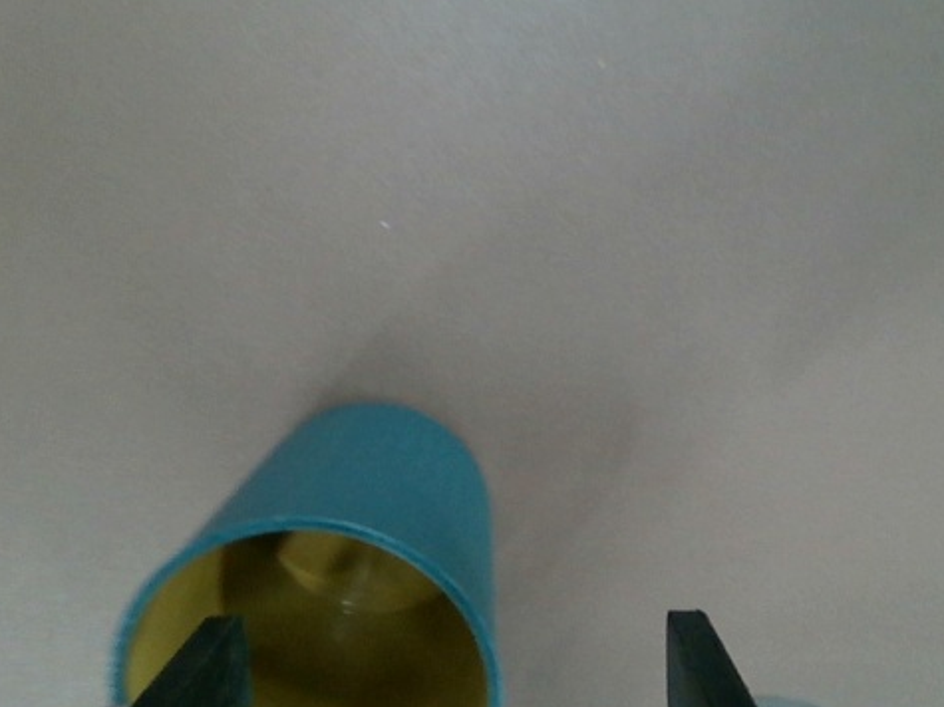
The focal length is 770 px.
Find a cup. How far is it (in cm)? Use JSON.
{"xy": [350, 555], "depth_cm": 25.0}
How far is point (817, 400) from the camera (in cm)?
24.8
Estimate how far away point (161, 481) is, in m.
0.25
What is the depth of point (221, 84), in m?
0.23
